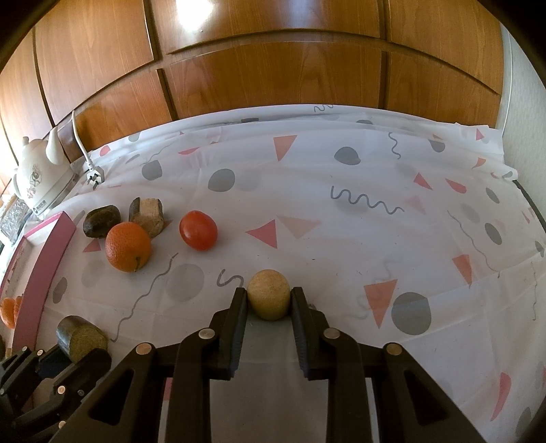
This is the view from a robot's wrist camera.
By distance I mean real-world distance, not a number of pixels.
> how far away is the point at (376,171) from the point at (320,233)
Approximately 10.7 cm.
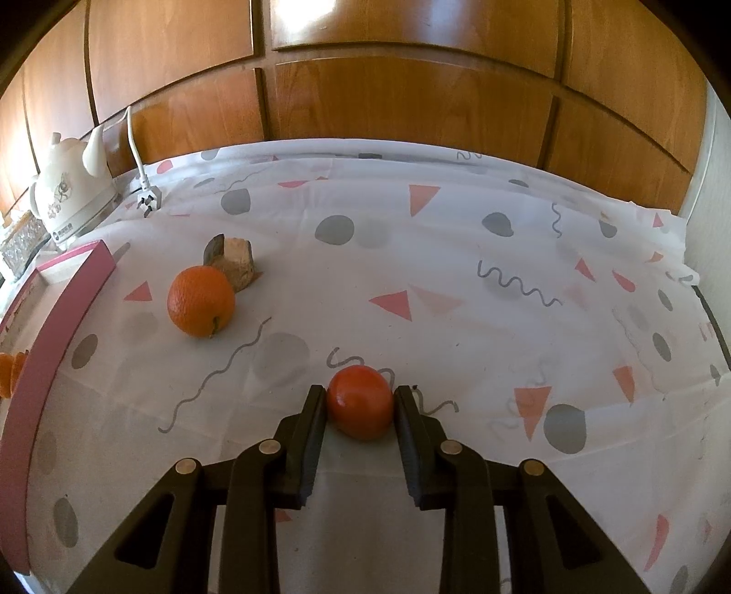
> how far away is the point at (412,142) from the point at (434,142)
Approximately 2.8 cm.
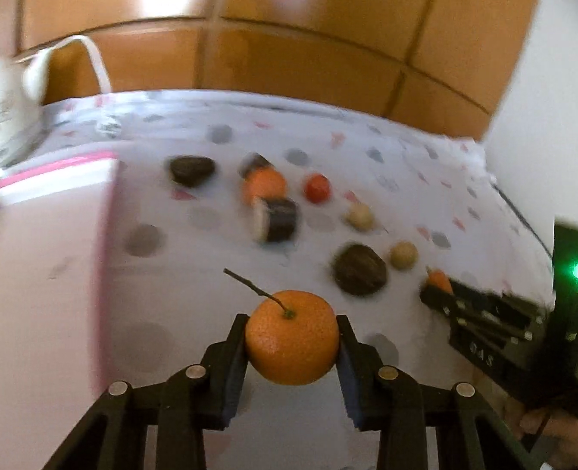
> how far away is the point at (300,130) from the point at (132,241)
Approximately 25.2 cm.
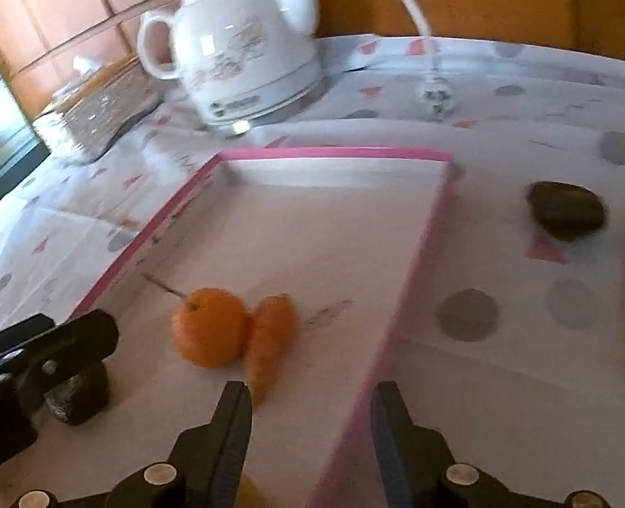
> how far away is the point at (319,445) from the point at (421,278)
Approximately 9.7 cm.
